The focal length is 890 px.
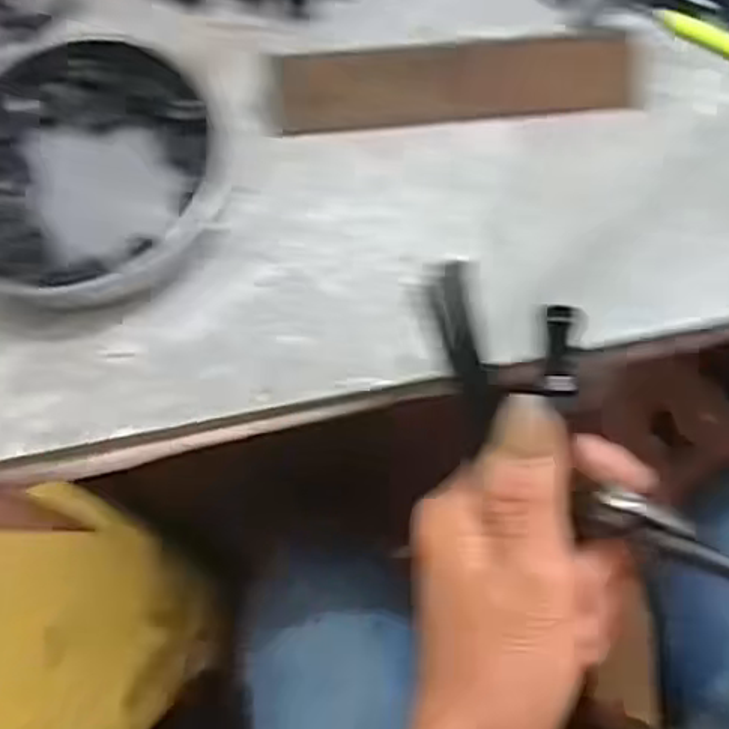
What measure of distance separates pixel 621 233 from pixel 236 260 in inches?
7.22

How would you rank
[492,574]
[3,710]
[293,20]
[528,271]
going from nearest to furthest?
[492,574] < [528,271] < [293,20] < [3,710]

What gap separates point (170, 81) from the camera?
483mm

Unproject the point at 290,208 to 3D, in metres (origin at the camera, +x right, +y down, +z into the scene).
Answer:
(-0.033, -0.074, 0.444)

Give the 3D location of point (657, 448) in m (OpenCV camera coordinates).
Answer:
(0.399, 0.115, 1.167)

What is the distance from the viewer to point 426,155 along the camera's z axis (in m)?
0.440

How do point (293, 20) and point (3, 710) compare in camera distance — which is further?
point (3, 710)

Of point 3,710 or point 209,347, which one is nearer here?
point 209,347

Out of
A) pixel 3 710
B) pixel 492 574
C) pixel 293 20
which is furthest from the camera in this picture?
pixel 3 710

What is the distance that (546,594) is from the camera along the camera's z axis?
0.268m

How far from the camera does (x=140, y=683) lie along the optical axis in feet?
2.828

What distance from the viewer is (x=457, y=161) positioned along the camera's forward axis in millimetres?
437

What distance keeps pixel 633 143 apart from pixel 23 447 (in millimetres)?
317

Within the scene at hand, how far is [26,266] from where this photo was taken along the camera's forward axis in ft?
1.463

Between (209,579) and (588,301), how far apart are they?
0.665 metres

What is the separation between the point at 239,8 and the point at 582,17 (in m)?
0.184

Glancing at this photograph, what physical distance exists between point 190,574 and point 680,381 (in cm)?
66.1

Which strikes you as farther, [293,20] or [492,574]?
[293,20]

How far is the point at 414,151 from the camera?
1.448 ft

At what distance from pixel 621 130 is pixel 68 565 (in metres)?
0.657

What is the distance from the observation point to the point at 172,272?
43.8 cm

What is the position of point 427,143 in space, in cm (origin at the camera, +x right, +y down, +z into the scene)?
(3.2, -10.6, 44.1)

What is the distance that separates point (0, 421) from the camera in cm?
42.8
